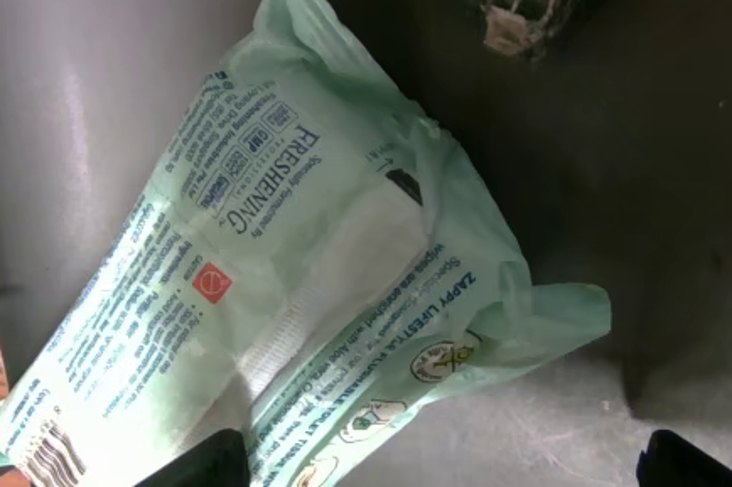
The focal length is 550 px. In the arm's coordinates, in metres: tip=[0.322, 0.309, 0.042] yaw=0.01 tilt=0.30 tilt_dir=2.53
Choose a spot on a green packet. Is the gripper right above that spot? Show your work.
Green packet: at (309, 299)
Going straight down, the gripper lands at: (462, 397)
Offset right in the picture ≈ -0.020 m
Offset up in the picture ≈ 0.029 m
Picture right, in the arm's axes = (cos(yaw), sin(yaw)) = (cos(0.01), sin(0.01)) = (1.000, 0.010)
Picture up, in the arm's axes = (-sin(yaw), cos(yaw)) = (-0.010, 1.000)
Move = offset right * picture right + offset up * picture up = -0.020 * (1.000, 0.010) + 0.029 * (-0.010, 1.000) = (-0.020, 0.029) m
Goal = tip + move = (0.322, 0.309) + (-0.020, 0.029) = (0.302, 0.338) m
Length of the move = sqrt((-0.020)^2 + 0.029^2) = 0.035 m
Lined up (within 0.02 m)? 0.035 >= 0.02, so no
